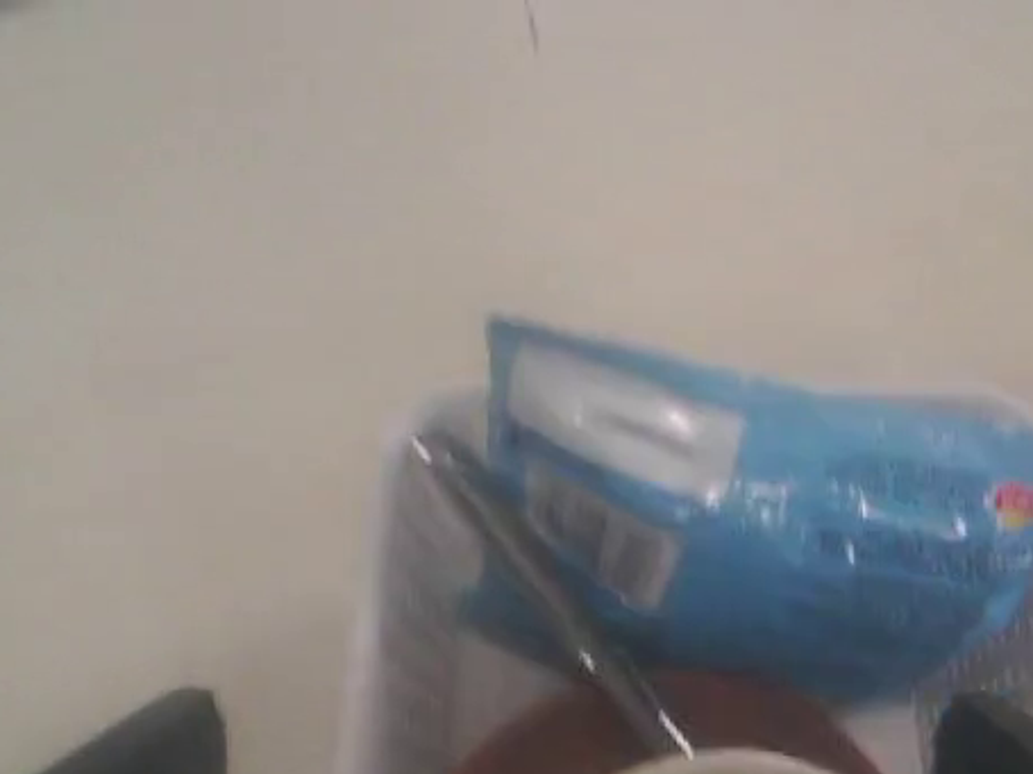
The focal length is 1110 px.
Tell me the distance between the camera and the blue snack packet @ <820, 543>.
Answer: 22.5 cm.
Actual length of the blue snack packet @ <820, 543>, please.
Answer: 11.0 cm.
